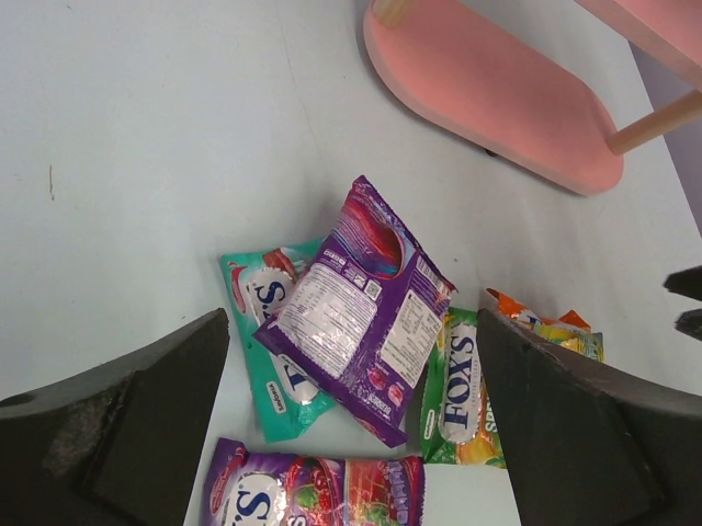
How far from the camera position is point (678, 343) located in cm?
56.3

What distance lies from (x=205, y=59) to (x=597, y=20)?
2.296 ft

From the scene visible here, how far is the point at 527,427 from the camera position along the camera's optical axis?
0.11m

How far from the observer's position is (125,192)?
0.29 metres

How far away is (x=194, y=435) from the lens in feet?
0.39

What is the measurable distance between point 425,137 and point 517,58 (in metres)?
0.19

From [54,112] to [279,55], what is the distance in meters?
0.19

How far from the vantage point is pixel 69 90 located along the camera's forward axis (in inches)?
11.71

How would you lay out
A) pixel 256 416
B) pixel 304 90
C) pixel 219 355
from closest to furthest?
pixel 219 355
pixel 256 416
pixel 304 90

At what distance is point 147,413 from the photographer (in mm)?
92

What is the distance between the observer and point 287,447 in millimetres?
297

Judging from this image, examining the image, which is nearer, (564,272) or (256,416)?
(256,416)

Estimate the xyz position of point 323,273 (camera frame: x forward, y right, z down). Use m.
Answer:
(0.289, -0.021, 0.005)

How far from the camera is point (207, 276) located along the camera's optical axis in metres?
0.30

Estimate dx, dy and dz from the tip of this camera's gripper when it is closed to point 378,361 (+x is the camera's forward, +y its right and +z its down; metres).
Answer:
(0.145, 0.018, 0.047)

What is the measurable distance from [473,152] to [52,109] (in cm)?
38.8

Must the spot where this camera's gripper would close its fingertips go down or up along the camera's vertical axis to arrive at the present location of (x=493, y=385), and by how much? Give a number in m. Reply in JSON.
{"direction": "down", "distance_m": 0.019}

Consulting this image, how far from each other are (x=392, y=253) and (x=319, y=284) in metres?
0.07

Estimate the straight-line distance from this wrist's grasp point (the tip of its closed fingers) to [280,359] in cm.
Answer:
15.3

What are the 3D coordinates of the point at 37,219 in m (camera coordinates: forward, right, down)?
(0.267, -0.199, -0.030)

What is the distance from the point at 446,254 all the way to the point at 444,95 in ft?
0.55

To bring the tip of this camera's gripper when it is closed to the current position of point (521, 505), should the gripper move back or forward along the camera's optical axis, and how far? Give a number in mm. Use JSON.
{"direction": "back", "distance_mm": 39}

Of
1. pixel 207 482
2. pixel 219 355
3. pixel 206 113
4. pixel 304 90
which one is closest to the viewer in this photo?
pixel 219 355

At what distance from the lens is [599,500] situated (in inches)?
2.99

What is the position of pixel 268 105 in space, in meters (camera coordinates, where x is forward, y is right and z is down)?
(0.370, -0.075, -0.140)

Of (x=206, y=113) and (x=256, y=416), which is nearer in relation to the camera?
(x=256, y=416)

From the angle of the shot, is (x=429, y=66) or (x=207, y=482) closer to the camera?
(x=207, y=482)
